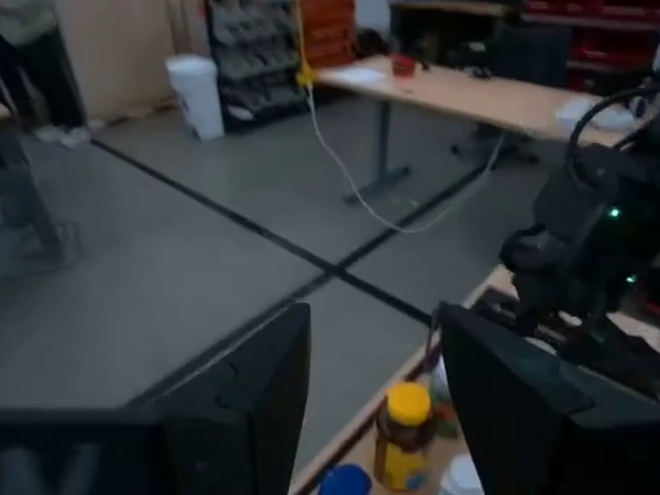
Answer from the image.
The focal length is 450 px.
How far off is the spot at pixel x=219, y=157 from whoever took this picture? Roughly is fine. 368 cm.
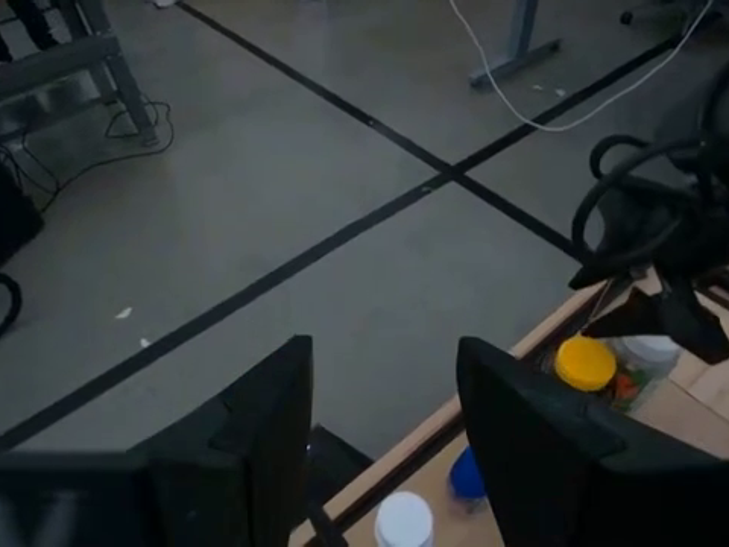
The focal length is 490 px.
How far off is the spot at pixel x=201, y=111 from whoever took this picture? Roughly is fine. 266 cm.
